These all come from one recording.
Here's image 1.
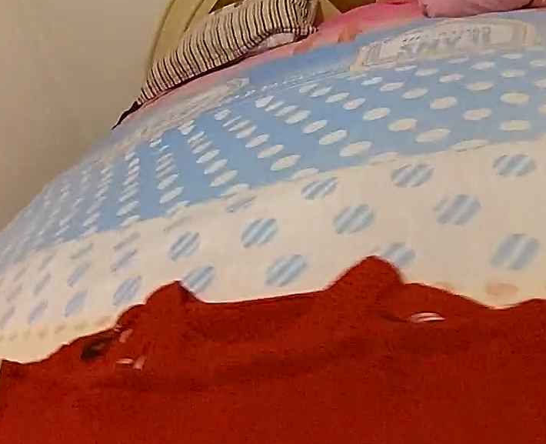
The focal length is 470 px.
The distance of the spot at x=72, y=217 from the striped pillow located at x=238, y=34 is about ninety-four centimetres.
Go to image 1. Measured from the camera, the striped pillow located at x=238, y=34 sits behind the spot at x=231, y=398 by one hundred twenty-one centimetres.
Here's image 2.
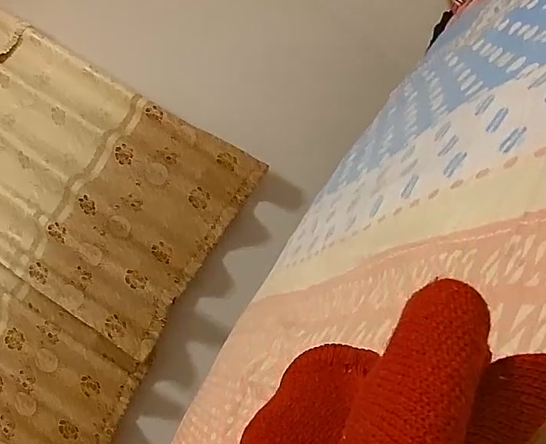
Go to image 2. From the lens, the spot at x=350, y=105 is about two hundred three centimetres away.
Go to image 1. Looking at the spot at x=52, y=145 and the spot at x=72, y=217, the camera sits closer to the spot at x=72, y=217.
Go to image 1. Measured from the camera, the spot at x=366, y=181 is thirty-five centimetres away.
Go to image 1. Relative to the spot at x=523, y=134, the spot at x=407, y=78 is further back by twenty-four centimetres.
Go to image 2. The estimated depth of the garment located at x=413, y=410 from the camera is nine centimetres.
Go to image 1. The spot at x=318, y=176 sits forty centimetres from the camera.
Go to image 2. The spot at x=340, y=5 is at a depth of two hundred thirteen centimetres.
